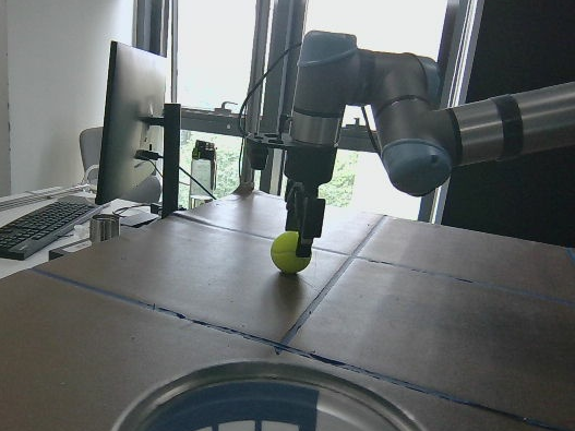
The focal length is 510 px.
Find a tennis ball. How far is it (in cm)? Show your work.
Pixel: (283, 251)
Edge pixels: (279, 234), (297, 270)
Apparent size = sqrt((297 - 279)^2 + (270 - 234)^2) = 40 px
True size: about 6.5 cm
Depth = focal length * true size / apparent size = 510 * 6.5 / 40 = 82.9 cm
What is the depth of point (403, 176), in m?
0.636
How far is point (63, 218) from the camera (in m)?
1.307
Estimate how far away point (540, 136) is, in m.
0.631
